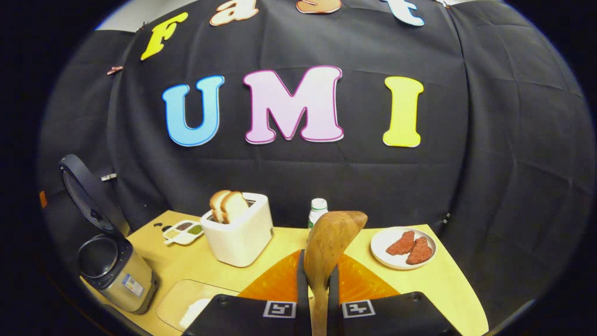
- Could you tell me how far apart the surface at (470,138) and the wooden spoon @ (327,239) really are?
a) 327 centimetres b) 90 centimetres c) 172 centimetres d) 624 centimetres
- b)
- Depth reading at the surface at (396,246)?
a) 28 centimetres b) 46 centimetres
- b)
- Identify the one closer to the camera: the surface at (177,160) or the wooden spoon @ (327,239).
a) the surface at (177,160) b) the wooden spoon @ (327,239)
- b)
